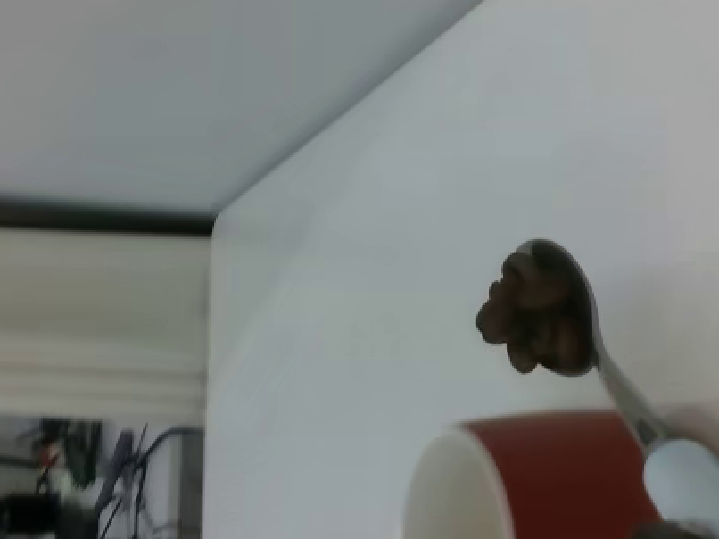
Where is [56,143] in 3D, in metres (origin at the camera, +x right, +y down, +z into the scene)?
(-0.221, -0.092, 0.787)

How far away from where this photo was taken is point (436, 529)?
359mm

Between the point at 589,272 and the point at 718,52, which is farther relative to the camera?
the point at 589,272

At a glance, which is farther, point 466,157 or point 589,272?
point 466,157

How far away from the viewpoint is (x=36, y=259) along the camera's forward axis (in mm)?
919

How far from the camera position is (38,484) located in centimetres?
239.1

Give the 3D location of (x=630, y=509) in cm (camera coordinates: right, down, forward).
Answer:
(7.9, 7.0, 32.0)

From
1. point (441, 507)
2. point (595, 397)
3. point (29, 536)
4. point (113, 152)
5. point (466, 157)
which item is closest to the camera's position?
point (441, 507)

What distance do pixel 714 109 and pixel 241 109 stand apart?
38.5cm

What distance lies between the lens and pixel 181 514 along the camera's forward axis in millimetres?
1388

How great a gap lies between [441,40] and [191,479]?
0.951m

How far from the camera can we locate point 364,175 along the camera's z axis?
0.650m

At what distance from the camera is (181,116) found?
72.2 cm

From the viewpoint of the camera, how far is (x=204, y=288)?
96.6 cm

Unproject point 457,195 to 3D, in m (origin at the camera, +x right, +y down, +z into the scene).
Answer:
(0.048, -0.036, 0.537)

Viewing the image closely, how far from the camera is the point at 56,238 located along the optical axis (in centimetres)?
92.7

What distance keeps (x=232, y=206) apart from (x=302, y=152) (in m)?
0.169

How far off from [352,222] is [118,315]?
351mm

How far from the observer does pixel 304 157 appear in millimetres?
750

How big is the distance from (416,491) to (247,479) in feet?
1.551

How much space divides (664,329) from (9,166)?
60.9cm

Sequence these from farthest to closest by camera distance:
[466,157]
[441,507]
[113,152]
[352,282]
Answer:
1. [113,152]
2. [352,282]
3. [466,157]
4. [441,507]
